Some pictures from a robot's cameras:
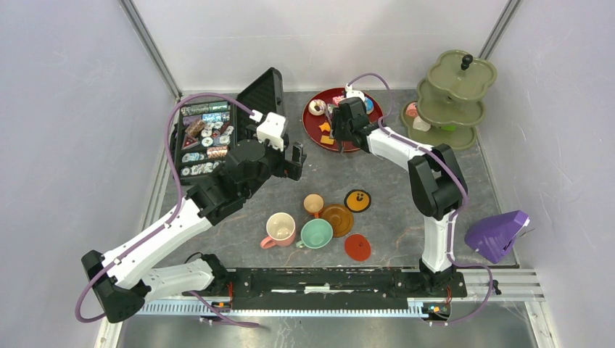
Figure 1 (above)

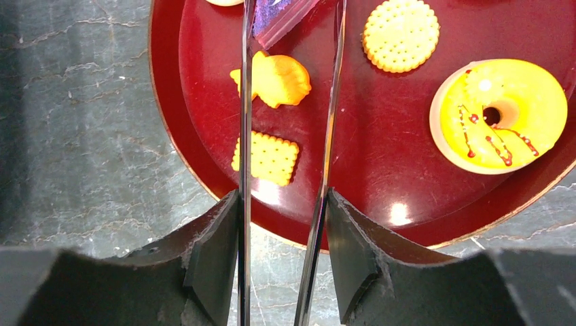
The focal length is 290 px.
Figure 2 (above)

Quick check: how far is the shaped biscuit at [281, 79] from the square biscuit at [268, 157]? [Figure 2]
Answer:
Straight line: 0.056 metres.
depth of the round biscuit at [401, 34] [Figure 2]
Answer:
0.189 metres.
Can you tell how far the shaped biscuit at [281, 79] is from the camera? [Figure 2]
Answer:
Roughly 0.203 metres.
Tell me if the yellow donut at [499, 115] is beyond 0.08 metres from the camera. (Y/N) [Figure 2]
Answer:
Y.
